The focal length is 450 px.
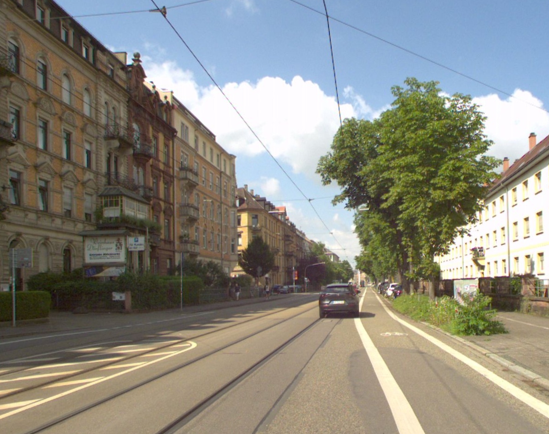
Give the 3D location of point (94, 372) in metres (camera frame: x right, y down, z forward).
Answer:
(-3.26, 2.82, 8.19)

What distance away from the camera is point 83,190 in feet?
107

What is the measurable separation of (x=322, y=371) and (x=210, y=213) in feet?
165

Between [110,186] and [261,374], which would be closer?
[261,374]

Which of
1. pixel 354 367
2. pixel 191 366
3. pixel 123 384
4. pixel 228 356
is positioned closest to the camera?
pixel 123 384

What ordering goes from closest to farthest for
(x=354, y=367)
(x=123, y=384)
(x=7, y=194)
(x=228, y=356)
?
1. (x=123, y=384)
2. (x=354, y=367)
3. (x=228, y=356)
4. (x=7, y=194)

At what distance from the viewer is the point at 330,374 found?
7219 millimetres

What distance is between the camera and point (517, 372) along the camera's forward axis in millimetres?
7245

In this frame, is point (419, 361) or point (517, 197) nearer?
point (419, 361)

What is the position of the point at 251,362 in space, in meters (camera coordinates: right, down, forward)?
(-0.45, 2.84, 8.61)

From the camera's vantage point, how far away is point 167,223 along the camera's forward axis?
45.6 meters

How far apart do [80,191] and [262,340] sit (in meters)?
24.3

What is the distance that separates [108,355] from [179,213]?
38132 mm

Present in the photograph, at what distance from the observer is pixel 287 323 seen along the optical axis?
17433 mm

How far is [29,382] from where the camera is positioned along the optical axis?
24.4 ft

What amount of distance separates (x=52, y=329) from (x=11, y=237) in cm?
1090

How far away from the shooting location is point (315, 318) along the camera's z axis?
1987cm

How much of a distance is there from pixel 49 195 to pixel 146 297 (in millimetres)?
8819

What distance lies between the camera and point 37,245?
27.6m

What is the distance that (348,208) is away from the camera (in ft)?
110

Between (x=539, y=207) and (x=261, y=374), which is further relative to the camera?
(x=539, y=207)

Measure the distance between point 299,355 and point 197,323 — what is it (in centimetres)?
1005

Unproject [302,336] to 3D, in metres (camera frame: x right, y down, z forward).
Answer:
(0.84, 3.48, 12.82)
